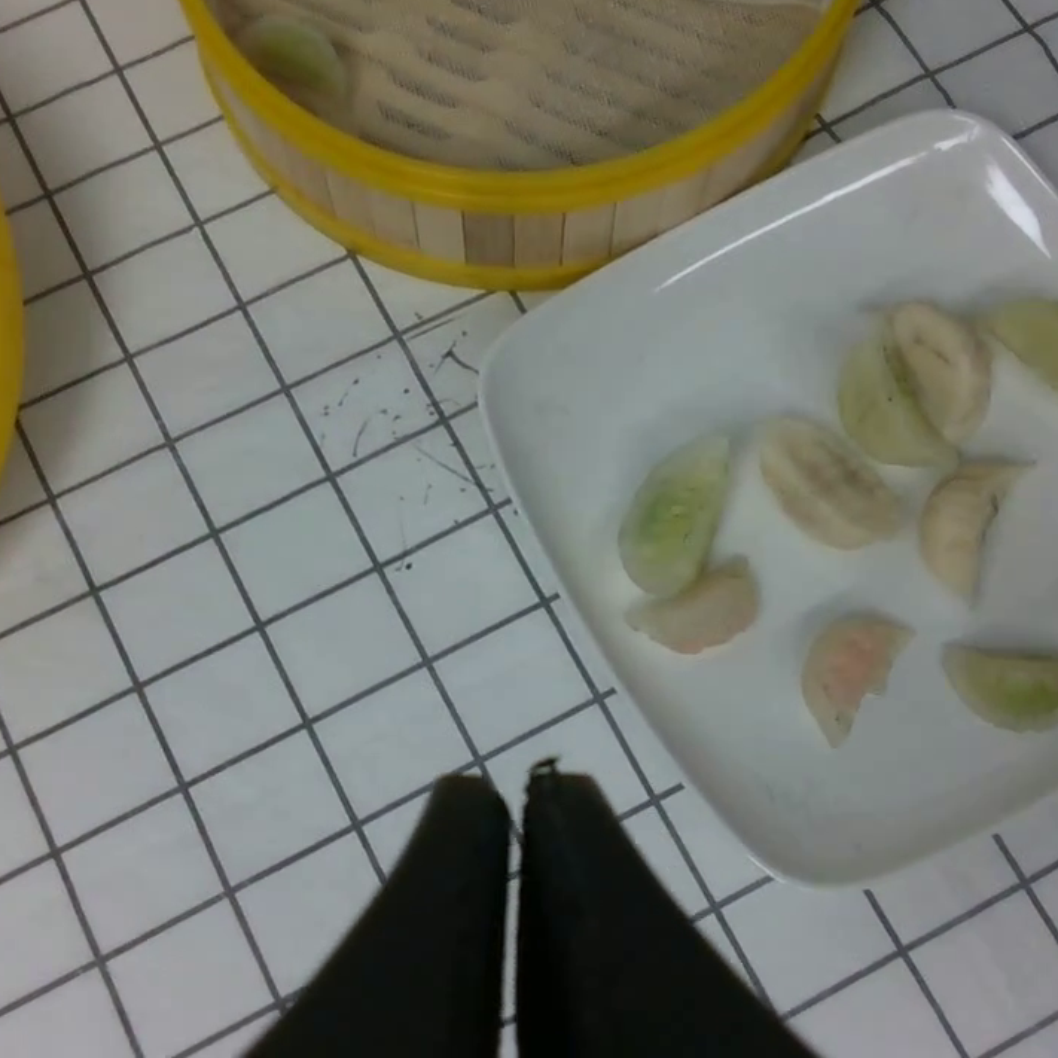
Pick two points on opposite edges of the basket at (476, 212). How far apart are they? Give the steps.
Actual size ~ 21.2 cm
Edge pixels: (237, 138), (802, 138)
Apparent size = 802 - 237 = 565 px
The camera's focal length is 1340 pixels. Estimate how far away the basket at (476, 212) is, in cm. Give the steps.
Depth = focal length * actual size / apparent size = 1340 * 21.2 / 565 = 50.3 cm
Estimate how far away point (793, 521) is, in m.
0.48
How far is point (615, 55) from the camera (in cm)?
51.6
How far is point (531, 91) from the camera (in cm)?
51.3
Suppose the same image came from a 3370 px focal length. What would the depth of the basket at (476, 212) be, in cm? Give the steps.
Depth = focal length * actual size / apparent size = 3370 * 21.2 / 565 = 126.4 cm
